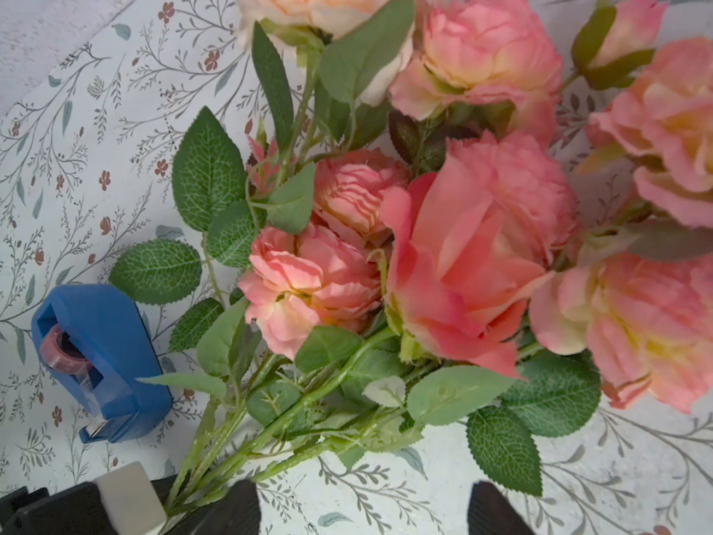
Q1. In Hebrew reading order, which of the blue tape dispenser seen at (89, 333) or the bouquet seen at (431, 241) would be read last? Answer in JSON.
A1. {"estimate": "the blue tape dispenser"}

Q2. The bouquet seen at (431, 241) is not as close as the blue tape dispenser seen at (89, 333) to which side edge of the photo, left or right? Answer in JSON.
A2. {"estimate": "left"}

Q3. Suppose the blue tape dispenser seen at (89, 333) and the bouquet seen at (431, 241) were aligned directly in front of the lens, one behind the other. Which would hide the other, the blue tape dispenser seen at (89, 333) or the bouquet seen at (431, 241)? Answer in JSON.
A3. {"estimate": "the bouquet"}

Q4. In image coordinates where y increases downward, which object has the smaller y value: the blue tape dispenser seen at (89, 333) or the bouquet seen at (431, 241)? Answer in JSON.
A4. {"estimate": "the bouquet"}

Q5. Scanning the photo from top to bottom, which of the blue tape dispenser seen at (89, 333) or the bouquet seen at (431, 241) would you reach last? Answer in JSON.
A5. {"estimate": "the blue tape dispenser"}

